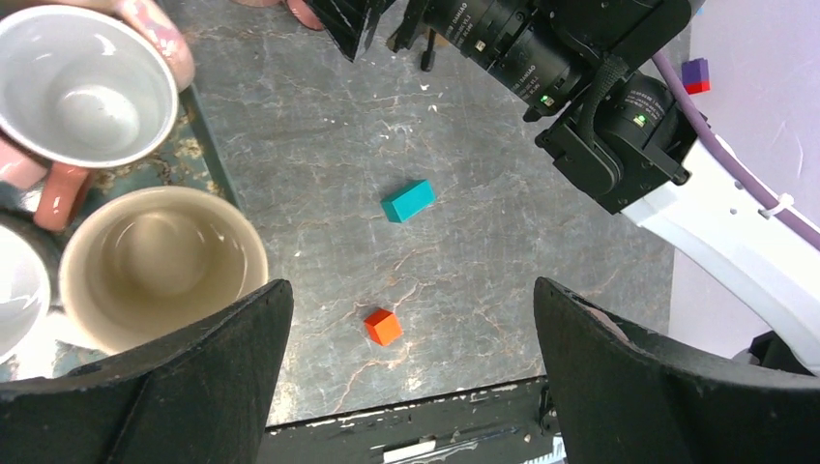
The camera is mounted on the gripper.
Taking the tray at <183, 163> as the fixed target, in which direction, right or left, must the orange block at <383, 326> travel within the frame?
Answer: Left.
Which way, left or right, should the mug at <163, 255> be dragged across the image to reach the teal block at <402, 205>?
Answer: Right.
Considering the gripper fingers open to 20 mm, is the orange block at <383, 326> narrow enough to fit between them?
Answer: No.
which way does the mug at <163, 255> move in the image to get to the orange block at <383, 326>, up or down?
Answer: Down.
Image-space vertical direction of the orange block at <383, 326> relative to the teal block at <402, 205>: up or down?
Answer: Down.
